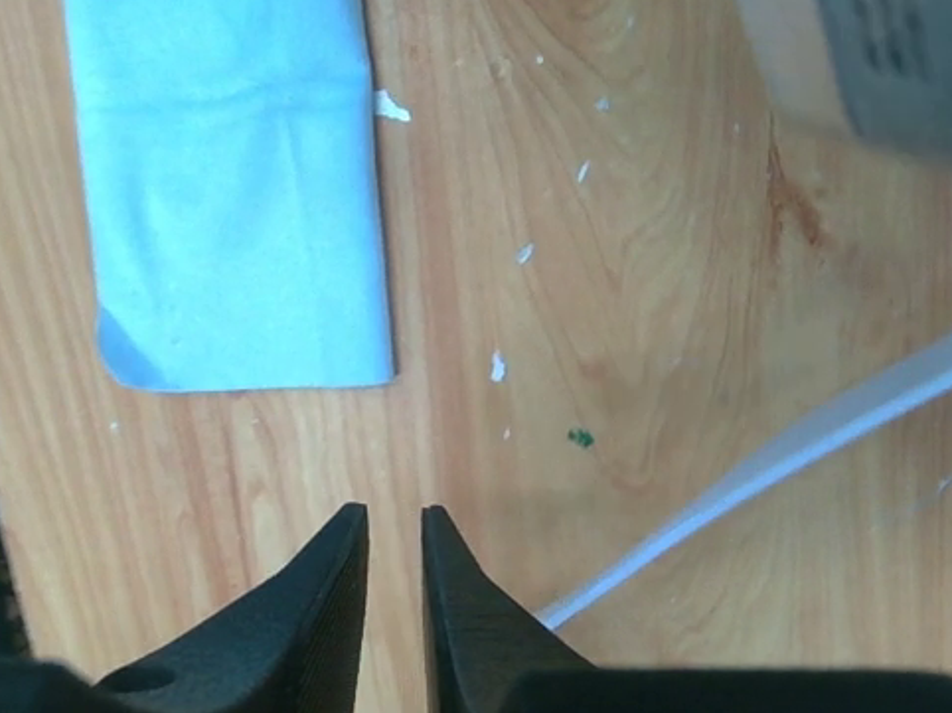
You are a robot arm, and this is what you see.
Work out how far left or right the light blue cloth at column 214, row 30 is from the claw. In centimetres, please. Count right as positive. -4.1
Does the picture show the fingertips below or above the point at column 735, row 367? below
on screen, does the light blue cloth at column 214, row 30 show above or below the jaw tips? above
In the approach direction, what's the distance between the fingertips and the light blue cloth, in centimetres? 10.4
